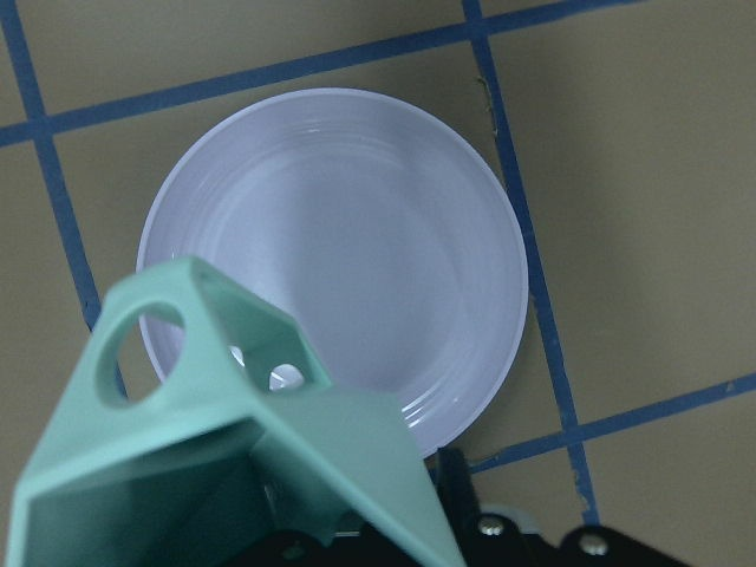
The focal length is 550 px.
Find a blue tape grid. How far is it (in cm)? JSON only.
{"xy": [40, 126], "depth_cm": 28.8}
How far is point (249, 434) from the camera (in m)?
0.126
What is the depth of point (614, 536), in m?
0.106
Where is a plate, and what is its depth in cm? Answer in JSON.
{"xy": [339, 201], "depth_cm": 29.9}
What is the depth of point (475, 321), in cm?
30.4
